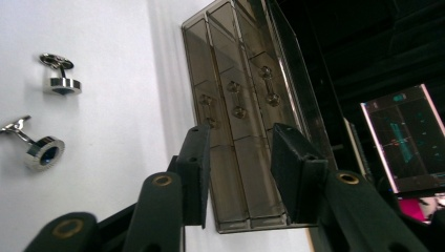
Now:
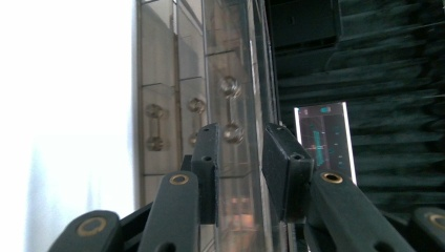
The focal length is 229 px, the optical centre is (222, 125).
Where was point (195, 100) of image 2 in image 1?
[231, 82]
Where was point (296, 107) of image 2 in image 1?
[362, 102]
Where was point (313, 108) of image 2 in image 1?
[383, 99]
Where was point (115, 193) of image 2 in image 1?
hidden
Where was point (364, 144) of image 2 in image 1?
out of view
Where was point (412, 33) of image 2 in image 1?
out of view
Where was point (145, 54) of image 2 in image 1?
[193, 63]
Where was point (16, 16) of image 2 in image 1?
[118, 50]
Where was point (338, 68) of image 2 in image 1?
[406, 50]
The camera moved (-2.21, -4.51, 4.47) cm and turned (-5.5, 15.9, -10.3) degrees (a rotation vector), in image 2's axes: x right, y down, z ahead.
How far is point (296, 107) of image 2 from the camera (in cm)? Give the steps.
In image 1: (362, 102)
Lens distortion: small
Without the rotation = (362, 102) rotated by (5.5, -15.9, 10.3) degrees = (290, 101)
Parallax in x = 290 - 296 = -6 px, too small to triangulate
Depth ≈ 166.3 cm
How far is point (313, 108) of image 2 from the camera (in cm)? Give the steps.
In image 1: (383, 99)
Lens distortion: small
Without the rotation = (383, 99) rotated by (5.5, -15.9, 10.3) degrees = (306, 102)
Parallax in x = 306 - 313 = -7 px, too small to triangulate
Depth ≈ 164.3 cm
